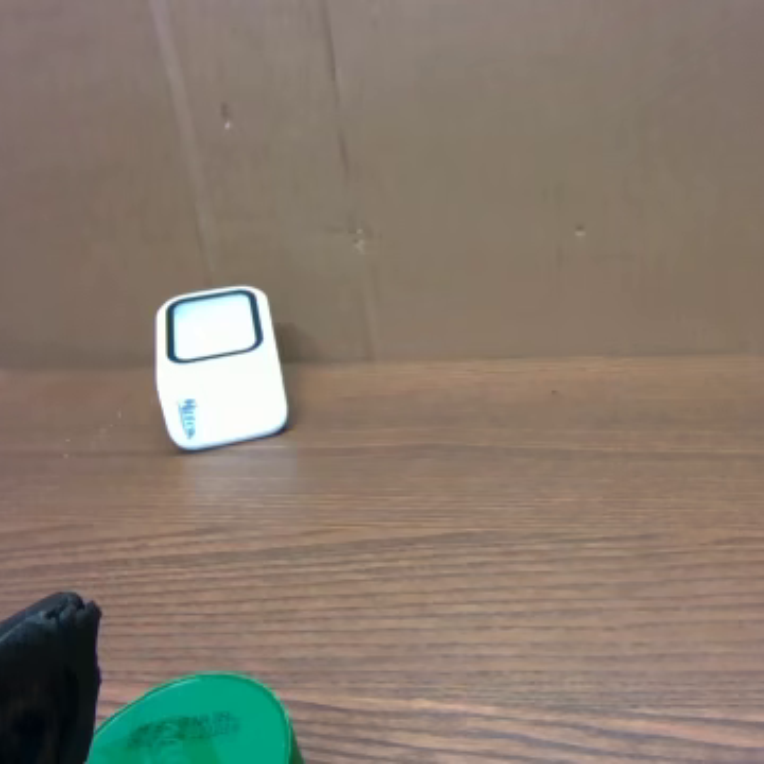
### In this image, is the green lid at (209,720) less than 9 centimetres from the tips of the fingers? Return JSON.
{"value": false}

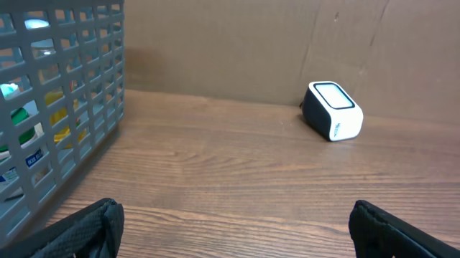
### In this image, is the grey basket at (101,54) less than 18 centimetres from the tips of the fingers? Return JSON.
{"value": false}

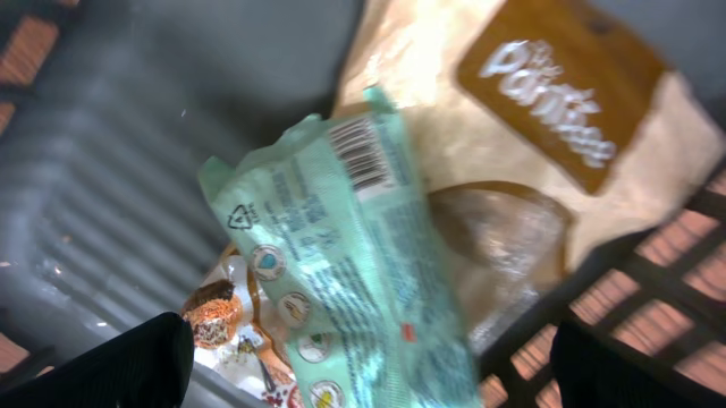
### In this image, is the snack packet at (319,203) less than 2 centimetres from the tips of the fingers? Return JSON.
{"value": false}

